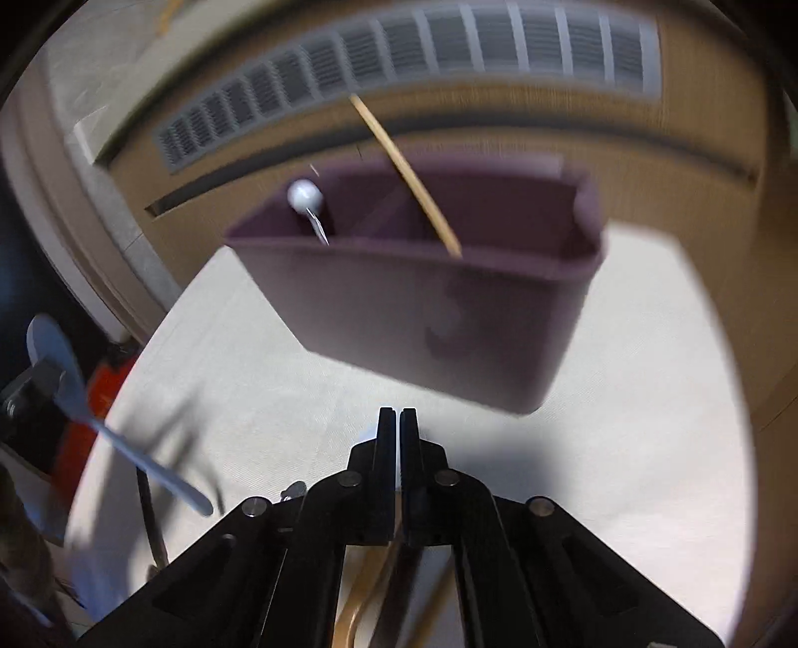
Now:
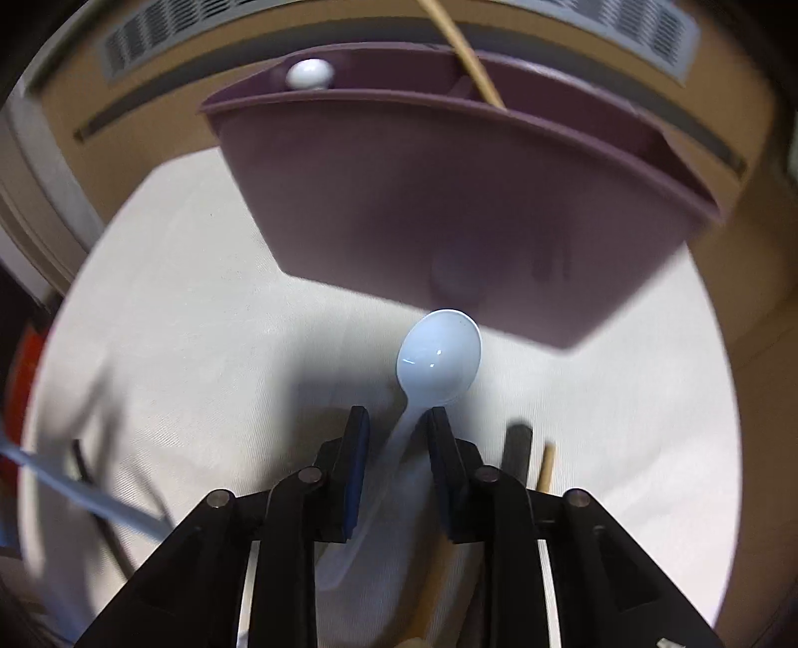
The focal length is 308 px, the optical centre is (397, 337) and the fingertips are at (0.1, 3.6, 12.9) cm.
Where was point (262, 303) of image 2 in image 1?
[287, 370]
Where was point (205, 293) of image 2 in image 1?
[249, 360]
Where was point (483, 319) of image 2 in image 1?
[447, 388]
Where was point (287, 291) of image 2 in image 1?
[304, 362]
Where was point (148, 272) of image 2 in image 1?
[209, 339]
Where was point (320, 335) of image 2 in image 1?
[322, 398]
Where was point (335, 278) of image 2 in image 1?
[337, 355]
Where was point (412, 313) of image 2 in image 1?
[393, 383]
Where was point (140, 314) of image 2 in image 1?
[201, 370]
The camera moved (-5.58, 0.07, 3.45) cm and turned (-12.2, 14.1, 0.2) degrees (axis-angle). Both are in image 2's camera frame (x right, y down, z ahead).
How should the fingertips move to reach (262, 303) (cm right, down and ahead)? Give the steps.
Match in image 1: (287, 370)
Lens distortion: small
With the camera's turn undone = (287, 370) rotated by (12.2, -14.1, -0.2) degrees = (191, 304)
Disparity in x = 191 − 262 = -71 px
Pixels from centre = 191 − 397 = -206 px
Depth = (focal length × move right − pixels from centre × move ahead) / disparity = (308 × (-5.58) − (-206) × 3.45) / (-71) = (-1718.64 − (-710.7)) / (-71) = -1007.94 / (-71) = 14.2 cm
Right of the camera ≈ -6.7 cm
Down from the camera ≈ -1.7 cm
From the fingertips = (right, down, depth) − fingertips = (-6.7, -1.7, 14.2) − (0.1, 3.6, 12.9) = (-6.8, -5.3, 1.3) cm
Between the fingers? no
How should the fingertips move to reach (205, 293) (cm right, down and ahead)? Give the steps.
Match in image 1: (249, 360)
Lens distortion: too large to triangulate
Depth ≈ 15.4 cm
Right of the camera ≈ -11.3 cm
Down from the camera ≈ -2.6 cm
From the fingertips = (right, down, depth) − fingertips = (-11.3, -2.6, 15.4) − (0.1, 3.6, 12.9) = (-11.4, -6.2, 2.5) cm
Between the fingers? no
